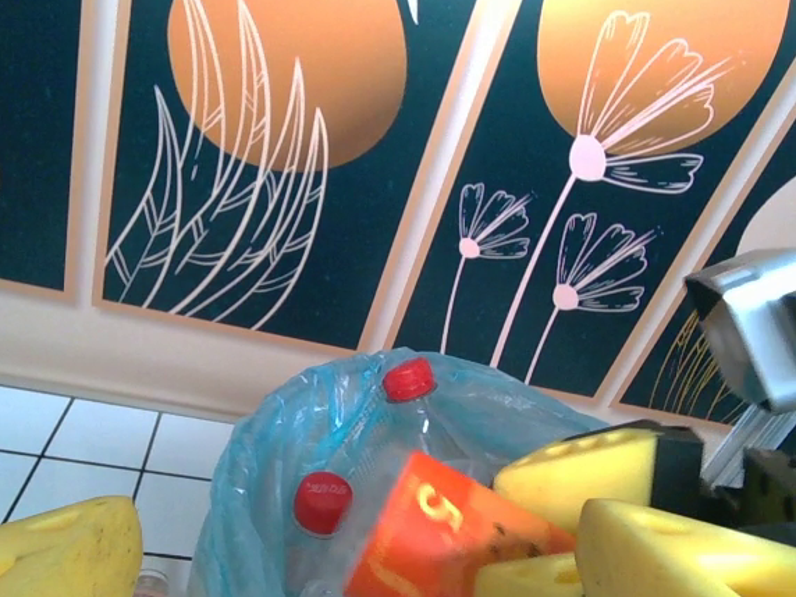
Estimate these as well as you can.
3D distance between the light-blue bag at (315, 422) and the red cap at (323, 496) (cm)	4.5
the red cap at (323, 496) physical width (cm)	2.6
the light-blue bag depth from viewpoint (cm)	31.2
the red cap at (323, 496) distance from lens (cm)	28.1
